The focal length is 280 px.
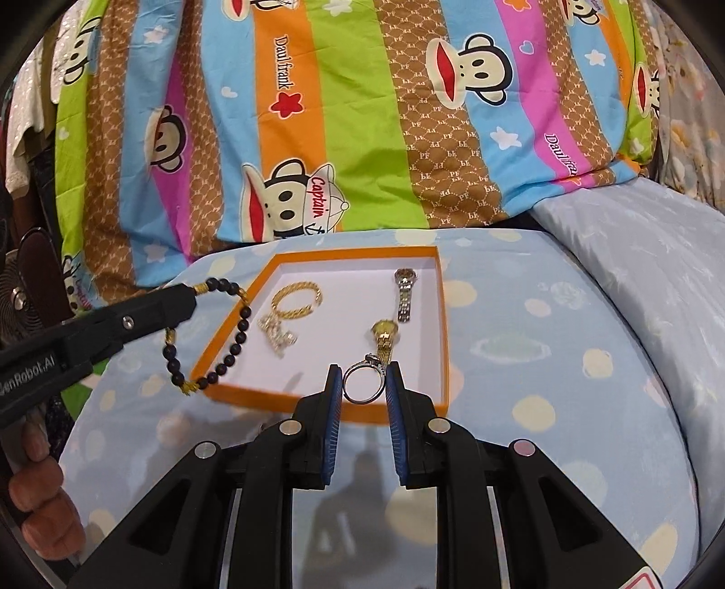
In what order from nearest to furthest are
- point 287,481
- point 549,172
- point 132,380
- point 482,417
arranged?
point 287,481, point 482,417, point 132,380, point 549,172

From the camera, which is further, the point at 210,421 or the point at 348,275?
the point at 348,275

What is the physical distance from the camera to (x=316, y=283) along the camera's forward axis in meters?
0.34

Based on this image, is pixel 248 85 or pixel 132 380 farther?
pixel 248 85

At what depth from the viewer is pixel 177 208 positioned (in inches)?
21.54

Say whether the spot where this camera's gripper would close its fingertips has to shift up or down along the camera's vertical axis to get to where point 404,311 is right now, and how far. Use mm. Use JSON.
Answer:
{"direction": "up", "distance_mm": 30}

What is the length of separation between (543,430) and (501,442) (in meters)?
0.03

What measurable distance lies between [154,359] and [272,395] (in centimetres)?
21.6

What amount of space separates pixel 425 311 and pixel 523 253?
0.18 m

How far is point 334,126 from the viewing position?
457 millimetres

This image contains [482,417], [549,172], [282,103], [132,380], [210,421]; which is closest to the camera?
[482,417]

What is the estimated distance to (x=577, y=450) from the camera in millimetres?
134

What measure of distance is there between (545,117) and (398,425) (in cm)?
67.2

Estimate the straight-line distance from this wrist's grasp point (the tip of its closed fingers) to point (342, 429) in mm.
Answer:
81

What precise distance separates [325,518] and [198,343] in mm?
242

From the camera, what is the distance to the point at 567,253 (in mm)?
316

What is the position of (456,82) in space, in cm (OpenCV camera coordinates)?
(18.8, -45.6, 41.9)

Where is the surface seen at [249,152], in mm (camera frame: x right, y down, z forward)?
(-222, -295, 452)

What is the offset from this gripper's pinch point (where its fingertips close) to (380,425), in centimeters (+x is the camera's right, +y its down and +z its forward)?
(1.0, 4.8, 5.6)

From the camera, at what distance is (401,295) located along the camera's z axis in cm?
28.8

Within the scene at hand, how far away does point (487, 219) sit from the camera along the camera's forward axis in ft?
1.37

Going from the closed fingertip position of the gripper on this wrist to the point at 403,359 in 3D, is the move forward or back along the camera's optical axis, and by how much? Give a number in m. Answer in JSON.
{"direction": "forward", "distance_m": 0.103}

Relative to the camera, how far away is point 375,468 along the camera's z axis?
0.533 feet

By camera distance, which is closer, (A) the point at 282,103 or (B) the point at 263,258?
(B) the point at 263,258

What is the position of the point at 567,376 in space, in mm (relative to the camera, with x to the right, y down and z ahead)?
(168, 59, 184)

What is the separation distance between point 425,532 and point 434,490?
2.9cm

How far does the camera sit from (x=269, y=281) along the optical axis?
0.34 metres
